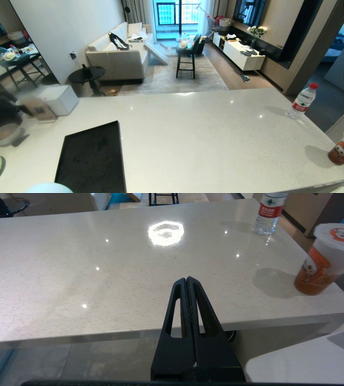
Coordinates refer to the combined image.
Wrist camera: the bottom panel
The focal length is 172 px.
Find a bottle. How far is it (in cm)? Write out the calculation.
Pixel: (269, 213)
Opposite edges: (259, 209), (279, 215)
Apparent size = √((279 - 259)² + (215 - 209)²) = 21 px
Actual size ≈ 6.2 cm
Distance = focal length × actual size / apparent size = 172 × 6.2 / 21 = 50.8 cm
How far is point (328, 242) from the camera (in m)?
0.295
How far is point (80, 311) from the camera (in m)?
0.389
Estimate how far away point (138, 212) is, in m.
0.704
